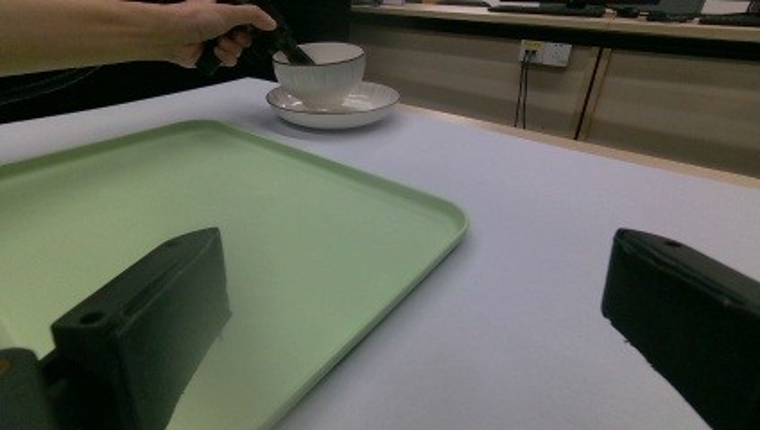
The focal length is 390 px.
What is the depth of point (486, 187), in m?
0.365
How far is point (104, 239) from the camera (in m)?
0.279
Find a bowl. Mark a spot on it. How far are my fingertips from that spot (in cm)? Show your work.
Where the fingertips would meet: at (410, 237), depth ≈ 11.2 cm
Bowl: at (319, 85), depth ≈ 47.8 cm
Forward = object depth - fingertip depth = 47.8 - 11.2 = 36.6 cm
Right of the fingertips ≈ -8.2 cm
Down from the fingertips ≈ -16.6 cm
Total distance = sqrt(forward^2 + right^2 + down^2) = sqrt(36.6^2 + (-8.2)^2 + (-16.6)^2) = 41.0 cm
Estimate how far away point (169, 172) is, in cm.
37.1
